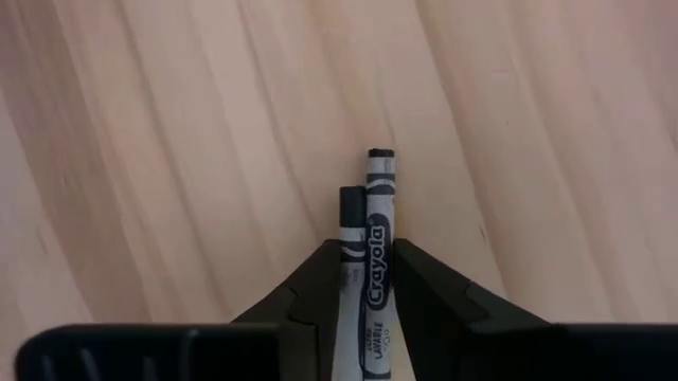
Prompt: Judging from the image, how far is the surface at [277, 277] from the surface at [594, 216]?
Response: Roughly 10.2 centimeters in a straight line.

Prompt: How far is the surface at [396, 143] away from the surface at [208, 319]?
Response: 8.4 centimeters

Prompt: Guess how far the surface at [208, 319] is from the lens.
Response: The depth is 11.3 centimeters.

Prompt: Let me know whether the surface at [594, 216] is farther from the camera than 26 centimeters. (yes/no)
Response: no

